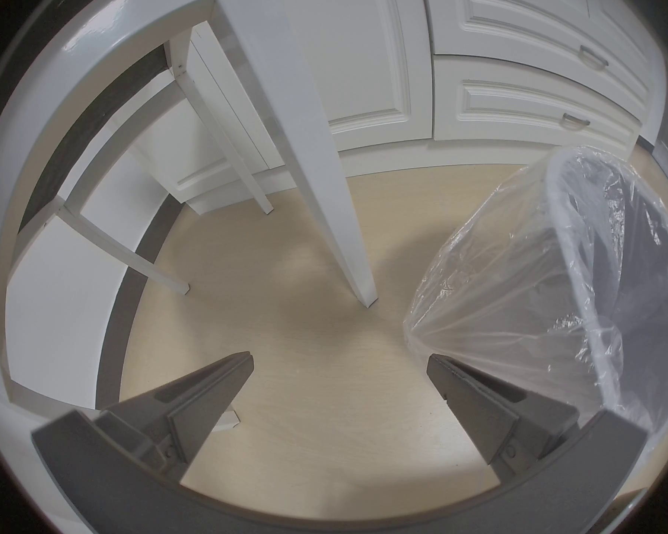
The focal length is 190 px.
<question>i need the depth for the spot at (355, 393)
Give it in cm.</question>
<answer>25.4</answer>
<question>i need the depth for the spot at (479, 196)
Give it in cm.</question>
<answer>34.7</answer>
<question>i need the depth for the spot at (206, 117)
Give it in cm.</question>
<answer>26.6</answer>
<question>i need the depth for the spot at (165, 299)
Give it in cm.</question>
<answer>48.0</answer>
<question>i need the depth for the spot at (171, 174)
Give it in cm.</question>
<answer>45.0</answer>
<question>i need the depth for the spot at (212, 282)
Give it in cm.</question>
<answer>44.7</answer>
